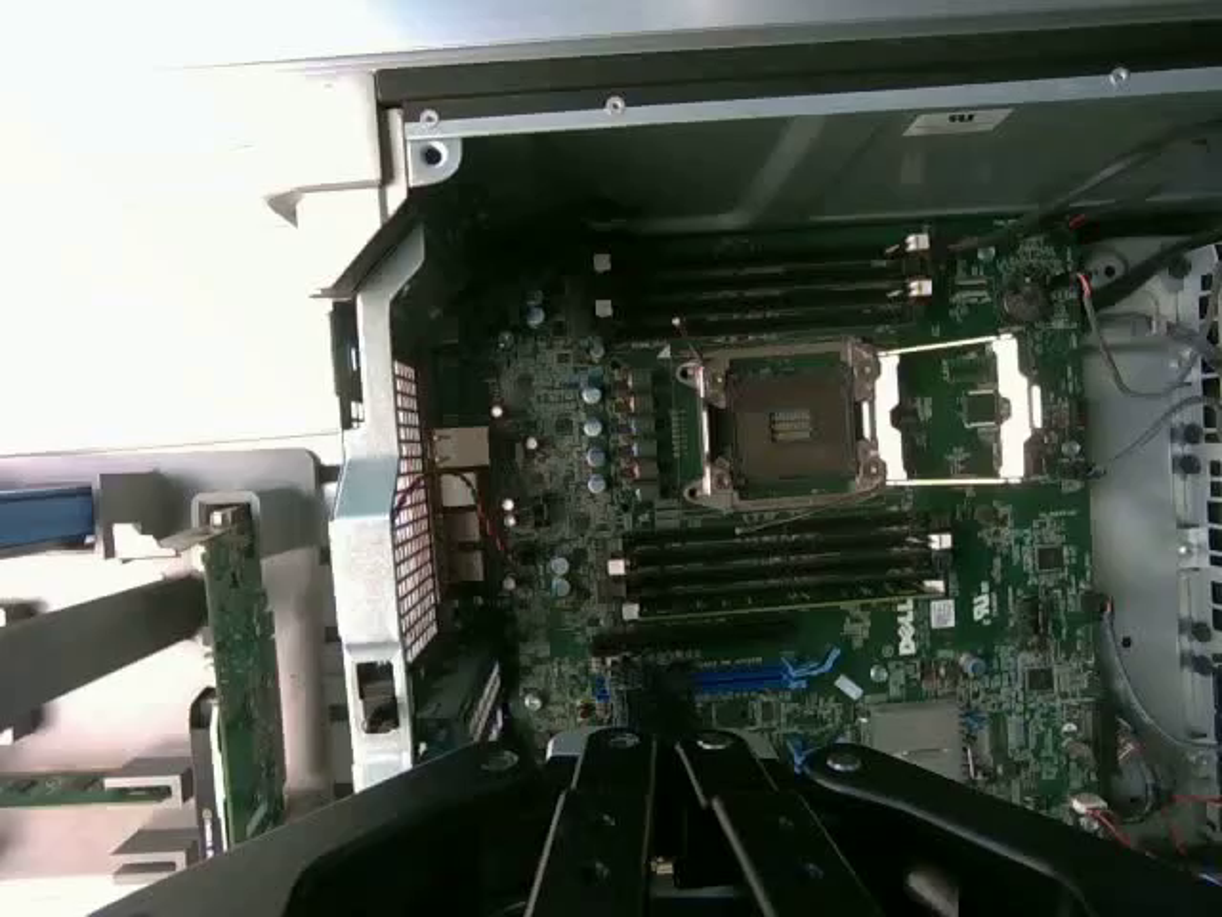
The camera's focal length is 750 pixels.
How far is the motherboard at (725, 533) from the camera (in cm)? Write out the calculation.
Real size ≈ 30.1 cm
Edges: (450, 546), (1089, 518)
Size in the image = √((1089 − 450)² + (546 − 518)²) = 640 px
Distance from the camera = focal length × real size ÷ size in the image = 750 × 30.1 ÷ 640 = 35.3 cm
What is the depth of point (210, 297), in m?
0.366
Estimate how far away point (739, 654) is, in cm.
35.4
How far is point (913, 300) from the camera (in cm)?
34.3
